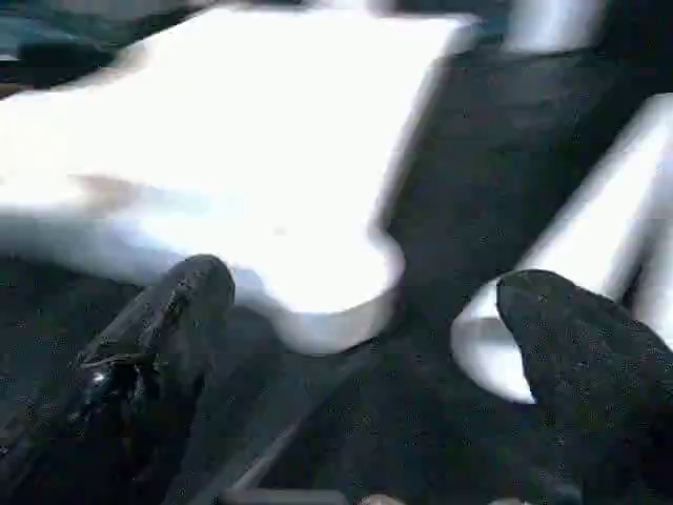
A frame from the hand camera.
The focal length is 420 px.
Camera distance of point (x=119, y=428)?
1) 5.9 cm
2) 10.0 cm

1

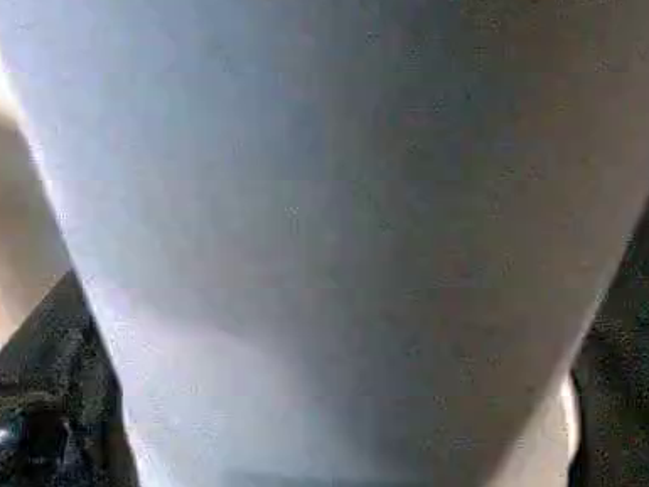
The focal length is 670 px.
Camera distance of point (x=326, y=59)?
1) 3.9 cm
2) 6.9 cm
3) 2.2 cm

1

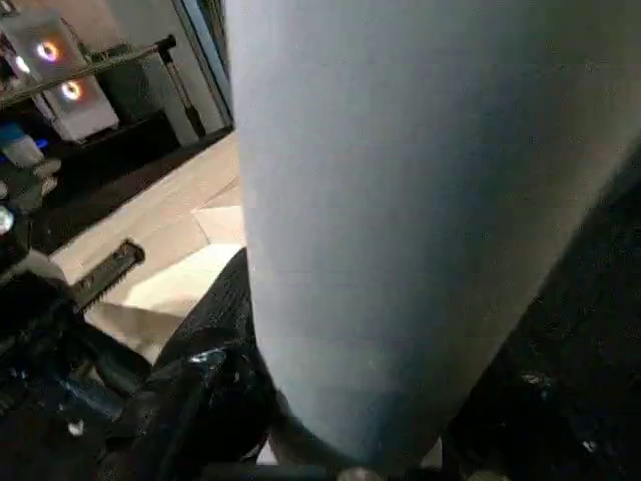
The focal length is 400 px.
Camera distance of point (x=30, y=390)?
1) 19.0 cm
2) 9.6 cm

1

